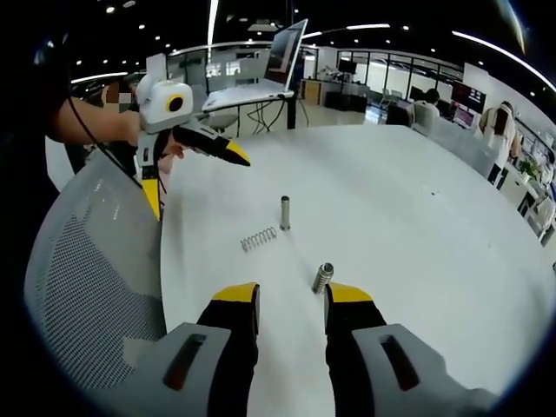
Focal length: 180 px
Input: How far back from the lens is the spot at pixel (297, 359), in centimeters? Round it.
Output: 14cm
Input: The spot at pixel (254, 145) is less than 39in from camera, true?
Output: Yes
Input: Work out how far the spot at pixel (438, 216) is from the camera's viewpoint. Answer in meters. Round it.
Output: 0.30m
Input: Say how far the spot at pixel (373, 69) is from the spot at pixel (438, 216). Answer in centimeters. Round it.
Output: 591cm
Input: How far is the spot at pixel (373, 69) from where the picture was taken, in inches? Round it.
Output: 153in
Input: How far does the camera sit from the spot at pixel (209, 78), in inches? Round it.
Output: 147in
